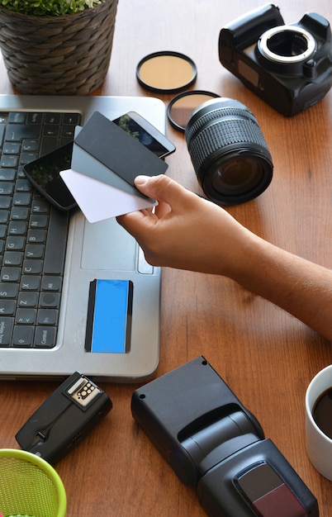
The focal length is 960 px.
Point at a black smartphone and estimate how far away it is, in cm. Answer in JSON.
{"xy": [63, 159], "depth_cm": 104.9}
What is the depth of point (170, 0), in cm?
124.7
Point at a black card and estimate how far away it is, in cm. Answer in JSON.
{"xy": [118, 149], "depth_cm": 97.5}
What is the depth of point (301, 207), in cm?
105.9
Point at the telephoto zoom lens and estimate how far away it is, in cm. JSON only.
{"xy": [228, 151], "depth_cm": 99.4}
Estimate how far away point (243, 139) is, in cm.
100.0
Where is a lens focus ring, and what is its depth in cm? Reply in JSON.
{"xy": [222, 133], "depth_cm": 100.6}
